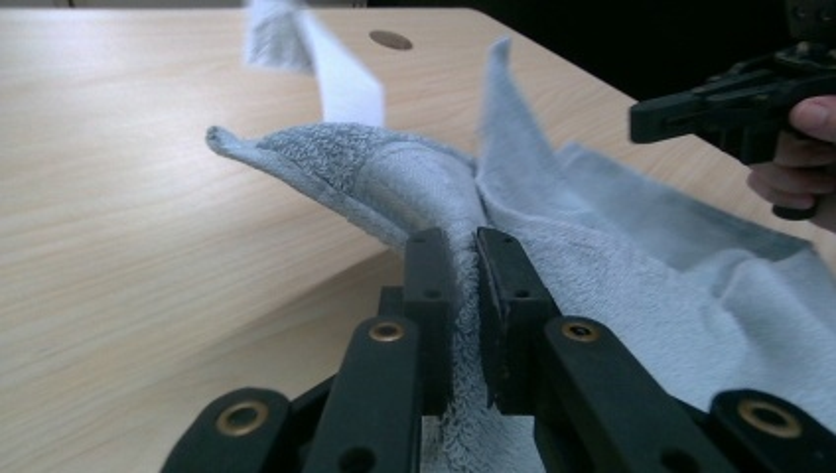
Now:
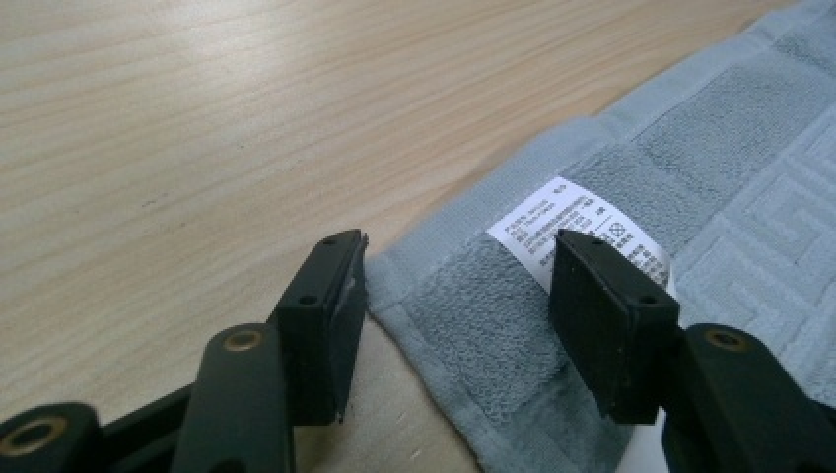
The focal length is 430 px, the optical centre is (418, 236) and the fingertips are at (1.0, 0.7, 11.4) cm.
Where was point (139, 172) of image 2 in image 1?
[38, 327]
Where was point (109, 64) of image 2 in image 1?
[35, 242]
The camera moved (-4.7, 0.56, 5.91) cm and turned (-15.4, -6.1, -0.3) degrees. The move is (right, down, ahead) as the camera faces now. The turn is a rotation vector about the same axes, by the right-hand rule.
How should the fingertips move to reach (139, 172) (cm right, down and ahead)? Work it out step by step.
Match in image 1: (38, 327)
Lens distortion: small
Without the rotation = (38, 327) rotated by (15.4, 6.1, 0.3) degrees = (118, 206)
Disparity in y = 206 - 172 = 34 px
Pixels from centre = 206 - 236 = -30 px
Depth = (focal length * move down - pixels from centre * move ahead) / disparity = (430 * 0.56 - (-30) * 5.91) / 34 = (240.8 - (-177.3)) / 34 = 418.1 / 34 = 12.3 cm
Right of the camera = (x - centre x) * depth / focal length = (139 - 418) * 12.3 / 430 = -8.0 cm
Down from the camera = (y - centre y) * depth / focal length = (172 - 236) * 12.3 / 430 = -1.8 cm
From the fingertips = (right, down, depth) - fingertips = (-8.0, -1.8, 12.3) - (1.0, 0.7, 11.4) = (-9.0, -2.5, 0.9) cm
Would closing now pinch that exact spot? no
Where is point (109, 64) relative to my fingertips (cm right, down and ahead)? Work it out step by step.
Match in image 1: (35, 242)
Lens distortion: small
Without the rotation = (35, 242) rotated by (15.4, 6.1, 0.3) degrees = (100, 127)
Disparity in y = 127 - 64 = 63 px
Pixels from centre = 127 - 236 = -109 px
Depth = (focal length * move down - pixels from centre * move ahead) / disparity = (430 * 0.56 - (-109) * 5.91) / 63 = (240.8 - (-644.19)) / 63 = 884.99 / 63 = 14.0 cm
Right of the camera ≈ -10.2 cm
Down from the camera ≈ -5.7 cm
From the fingertips = (right, down, depth) - fingertips = (-10.2, -5.7, 14.0) - (1.0, 0.7, 11.4) = (-11.2, -6.4, 2.6) cm
Would closing now pinch that exact spot? no
